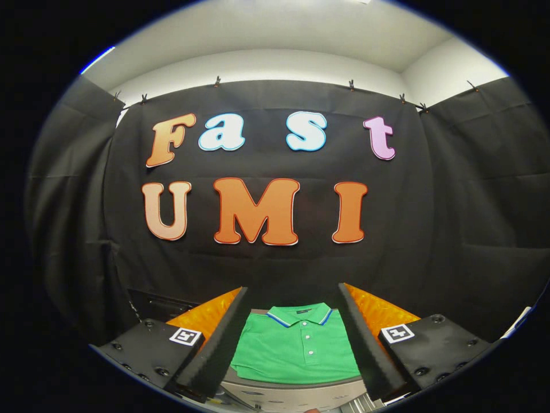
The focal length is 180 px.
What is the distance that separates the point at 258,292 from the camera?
31.27 inches

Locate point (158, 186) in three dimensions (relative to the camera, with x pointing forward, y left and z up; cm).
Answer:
(81.7, 60.9, 12.2)

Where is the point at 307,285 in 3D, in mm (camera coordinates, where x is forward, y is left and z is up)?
(791, -145, -432)

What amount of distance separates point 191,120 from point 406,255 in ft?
4.710

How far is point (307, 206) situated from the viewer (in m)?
0.798

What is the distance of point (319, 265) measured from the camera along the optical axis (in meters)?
0.794

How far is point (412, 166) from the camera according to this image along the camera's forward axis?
78.6 centimetres

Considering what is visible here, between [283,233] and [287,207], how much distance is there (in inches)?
4.98

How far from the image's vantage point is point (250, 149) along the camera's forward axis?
0.813 m

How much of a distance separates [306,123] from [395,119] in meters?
0.567

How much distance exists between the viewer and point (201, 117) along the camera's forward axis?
2.706 feet

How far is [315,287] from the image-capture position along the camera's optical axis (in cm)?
79.0

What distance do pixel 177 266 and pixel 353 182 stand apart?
993mm

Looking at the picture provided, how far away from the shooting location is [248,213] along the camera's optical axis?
79.8 centimetres
